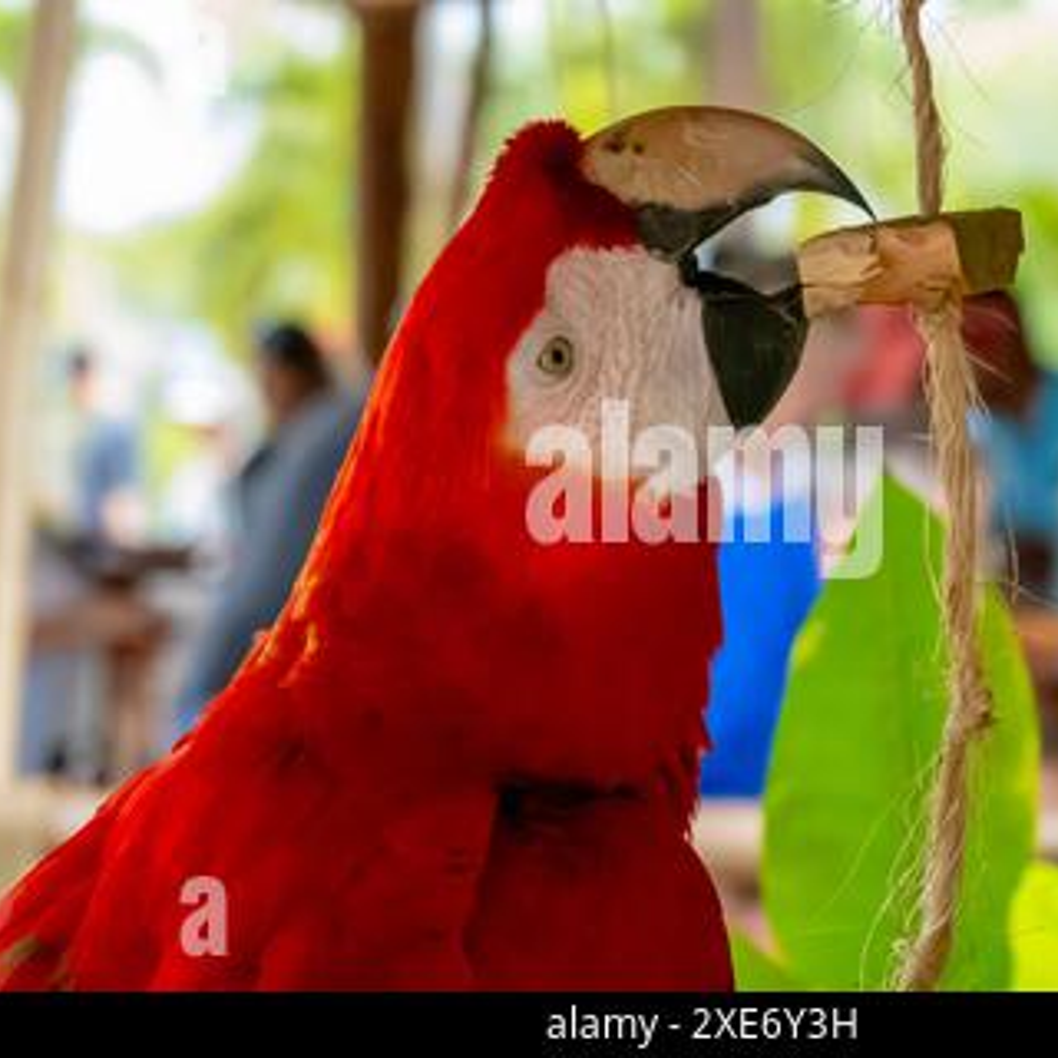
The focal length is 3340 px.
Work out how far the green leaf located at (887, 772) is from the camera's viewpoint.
114.8 centimetres
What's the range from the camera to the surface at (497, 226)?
102.1 centimetres
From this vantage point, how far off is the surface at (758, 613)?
152.6 centimetres
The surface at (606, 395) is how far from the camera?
104.2 centimetres
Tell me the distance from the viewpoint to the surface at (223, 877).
100.7 centimetres
